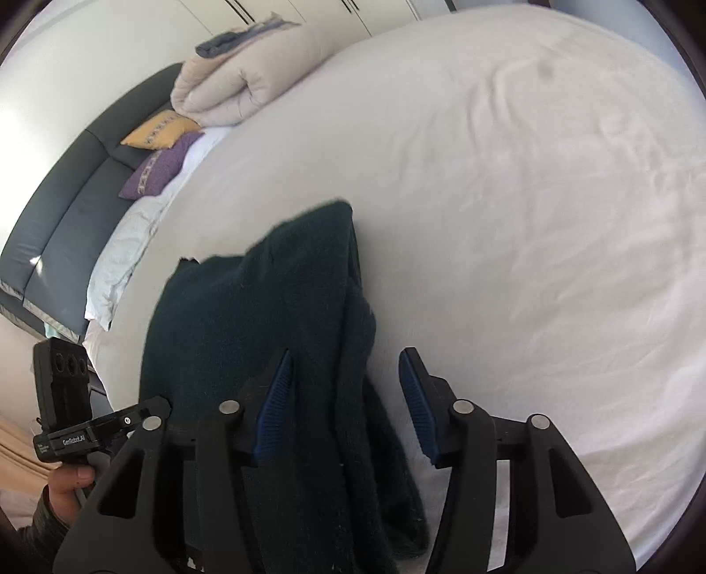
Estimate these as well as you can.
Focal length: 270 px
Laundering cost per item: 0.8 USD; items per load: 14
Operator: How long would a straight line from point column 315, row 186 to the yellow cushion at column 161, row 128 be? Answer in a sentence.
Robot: I'd say 139.7 centimetres.
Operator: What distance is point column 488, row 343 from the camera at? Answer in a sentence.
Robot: It's about 11.4 centimetres away.
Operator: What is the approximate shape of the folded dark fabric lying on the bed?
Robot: Roughly rectangular
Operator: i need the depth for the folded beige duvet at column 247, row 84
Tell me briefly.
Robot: About 75.0 centimetres from the camera.
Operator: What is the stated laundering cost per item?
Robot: The stated laundering cost is 0.8 USD per item.
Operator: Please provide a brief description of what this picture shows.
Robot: A gripper with two black fingers is positioned over a folded dark fabric item on a bed with a pale sheet, with cushions and folded bedding near the headboard.
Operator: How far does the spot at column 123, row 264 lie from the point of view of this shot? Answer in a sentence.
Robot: It's about 74.9 centimetres away.
